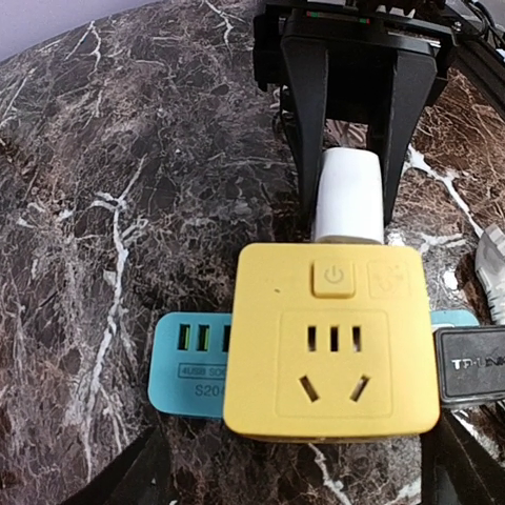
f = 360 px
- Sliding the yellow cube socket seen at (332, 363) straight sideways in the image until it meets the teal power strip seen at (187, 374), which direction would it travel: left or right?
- left
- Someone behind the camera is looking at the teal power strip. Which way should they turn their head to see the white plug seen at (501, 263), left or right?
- right
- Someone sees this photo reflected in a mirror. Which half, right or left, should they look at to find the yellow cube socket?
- left
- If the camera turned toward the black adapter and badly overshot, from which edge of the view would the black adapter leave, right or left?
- left
